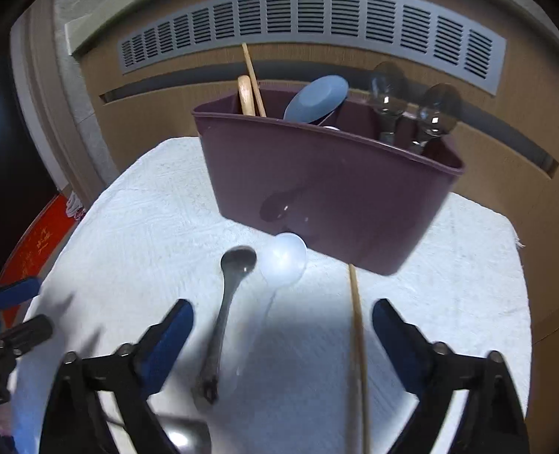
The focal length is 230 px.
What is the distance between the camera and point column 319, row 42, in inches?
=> Depth: 7.5 inches.
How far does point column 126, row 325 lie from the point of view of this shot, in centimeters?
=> It's about 14.2 centimeters away.
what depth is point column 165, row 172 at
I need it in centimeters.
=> It's about 27.5 centimeters away.
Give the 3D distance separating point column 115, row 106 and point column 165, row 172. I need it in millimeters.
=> 313 millimeters or so.
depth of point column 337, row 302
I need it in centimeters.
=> Looks like 15.7 centimeters.
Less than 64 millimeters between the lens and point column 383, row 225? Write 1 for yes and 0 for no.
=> 0
